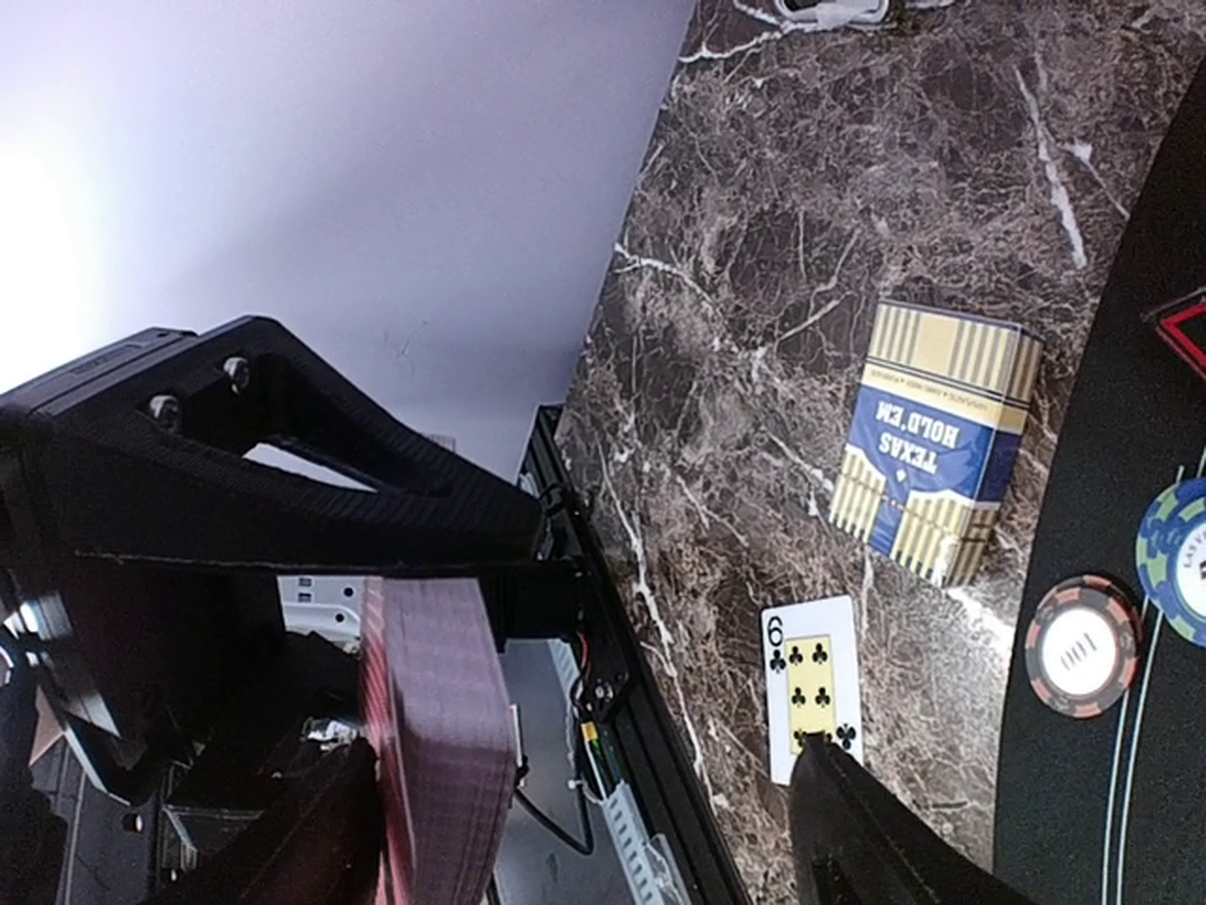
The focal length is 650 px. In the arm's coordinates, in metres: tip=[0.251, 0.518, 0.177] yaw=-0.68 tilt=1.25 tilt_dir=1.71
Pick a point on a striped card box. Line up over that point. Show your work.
Striped card box: at (948, 378)
Spot straight below the gripper: (1049, 674)
Offset right in the picture ≈ -0.020 m
Offset up in the picture ≈ 0.100 m
Picture right, in the arm's axes = (cos(yaw), sin(yaw)) = (cos(-0.68), sin(-0.68)) = (0.778, -0.629)
Picture up, in the arm's axes = (-sin(yaw), cos(yaw)) = (0.629, 0.778)
Move = offset right × picture right + offset up × picture up = -0.020 × (0.778, -0.629) + 0.100 × (0.629, 0.778) = (0.047, 0.090) m
Target = tip + move = (0.251, 0.518) + (0.047, 0.090) = (0.298, 0.608) m
Distance to move = √(0.047² + 0.090²) = 0.102 m
Lined up to begin with (within 0.02 m)? 0.102 ≥ 0.02, so no
